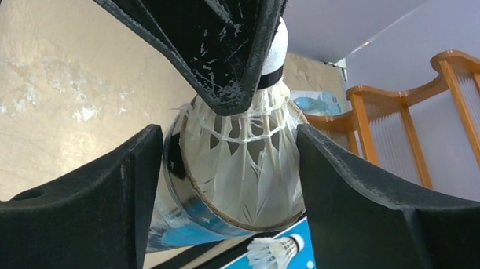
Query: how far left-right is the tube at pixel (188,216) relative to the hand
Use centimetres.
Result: 1.7 cm left
